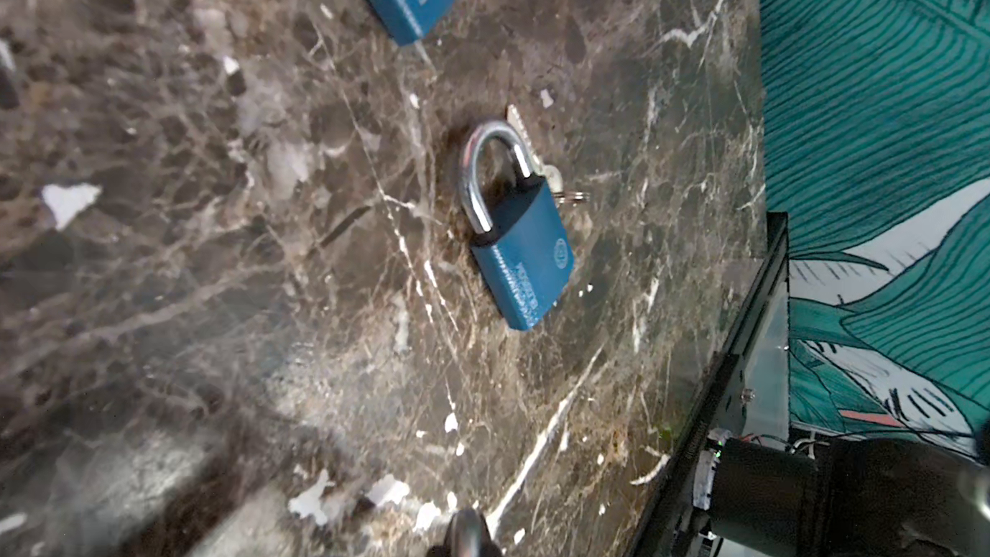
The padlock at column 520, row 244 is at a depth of 0.15 m.
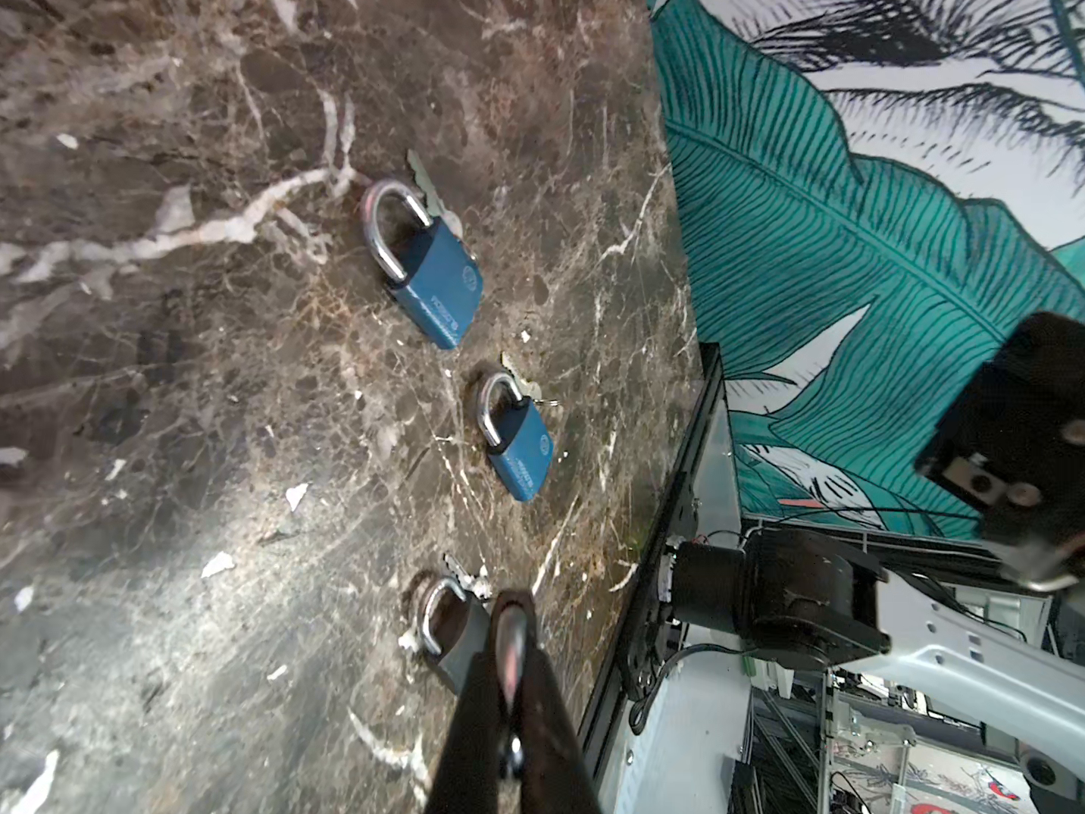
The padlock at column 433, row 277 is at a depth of 0.20 m.
